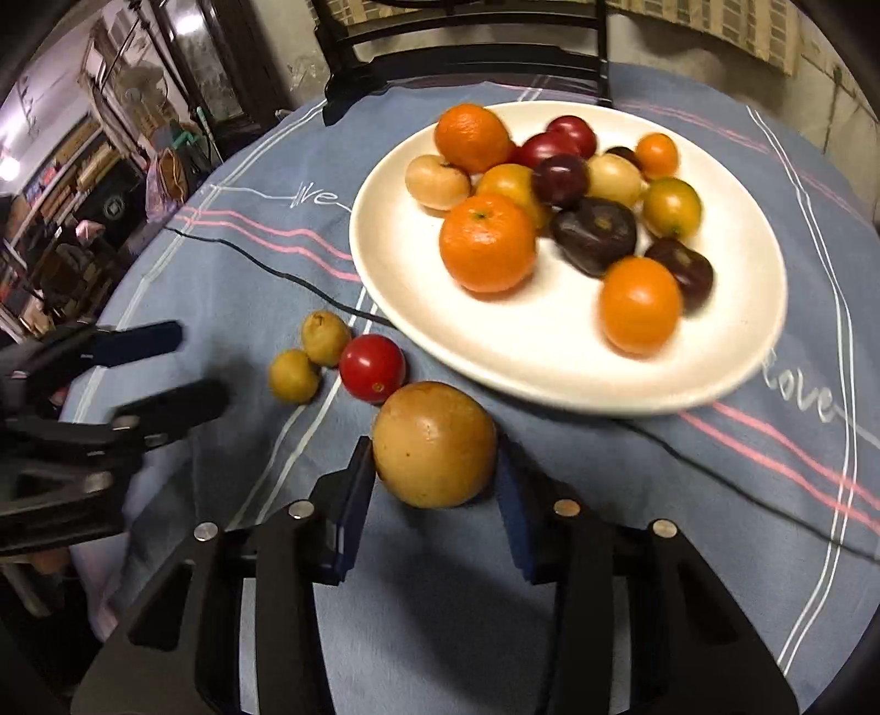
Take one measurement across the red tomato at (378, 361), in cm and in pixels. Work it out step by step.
Real size ≈ 3.0 cm
Edge pixels: (346, 389), (397, 345)
Apparent size = √((397 − 346)² + (389 − 345)²) = 67 px
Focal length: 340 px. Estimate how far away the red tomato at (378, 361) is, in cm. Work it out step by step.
Distance from the camera = focal length × real size ÷ apparent size = 340 × 3.0 ÷ 67 = 15.2 cm
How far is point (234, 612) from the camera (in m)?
0.051
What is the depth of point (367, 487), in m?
0.099
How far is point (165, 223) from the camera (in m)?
1.285
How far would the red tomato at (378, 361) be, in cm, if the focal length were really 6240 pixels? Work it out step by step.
Distance from the camera = focal length × real size ÷ apparent size = 6240 × 3.0 ÷ 67 = 279.4 cm
